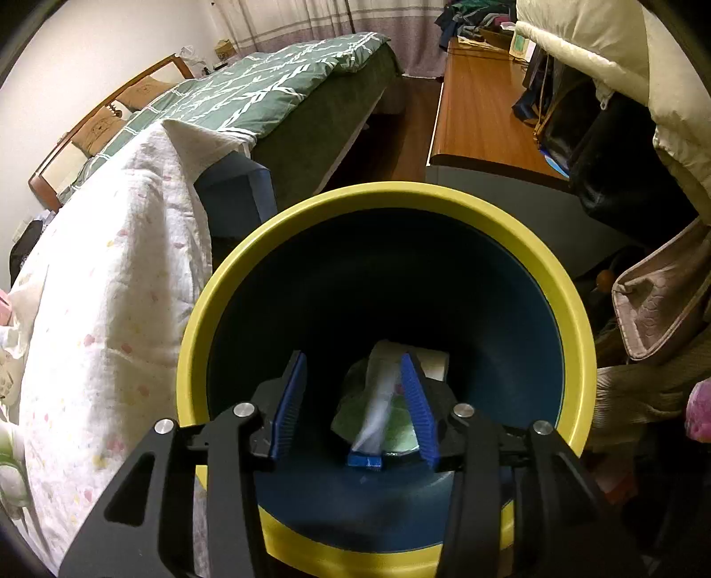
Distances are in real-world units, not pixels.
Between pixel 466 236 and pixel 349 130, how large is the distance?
44.48 inches

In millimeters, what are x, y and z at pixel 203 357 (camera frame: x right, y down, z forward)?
(-92, 41, 148)

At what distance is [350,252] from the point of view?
0.682 feet

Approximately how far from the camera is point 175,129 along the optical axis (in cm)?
25.0

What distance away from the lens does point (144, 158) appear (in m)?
0.204

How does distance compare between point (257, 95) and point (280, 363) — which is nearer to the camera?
point (280, 363)

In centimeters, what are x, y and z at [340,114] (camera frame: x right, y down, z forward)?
(-4.9, -73.8, 97.0)

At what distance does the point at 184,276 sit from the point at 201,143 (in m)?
0.215

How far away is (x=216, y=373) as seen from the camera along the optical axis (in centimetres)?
15.4

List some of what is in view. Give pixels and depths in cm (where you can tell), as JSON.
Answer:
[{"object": "blurred white-and-green wrapper", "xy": [378, 400]}, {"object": "bin", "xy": [400, 195], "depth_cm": 17.7}]

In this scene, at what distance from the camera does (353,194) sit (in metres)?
0.182

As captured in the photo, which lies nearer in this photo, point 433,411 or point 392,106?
point 433,411

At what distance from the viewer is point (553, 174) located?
33.3 centimetres

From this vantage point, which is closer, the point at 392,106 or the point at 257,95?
the point at 257,95

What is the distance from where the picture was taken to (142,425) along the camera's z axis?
10.5cm

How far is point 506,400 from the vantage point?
0.162 meters

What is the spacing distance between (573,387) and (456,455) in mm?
93

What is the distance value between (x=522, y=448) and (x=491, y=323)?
0.142 meters
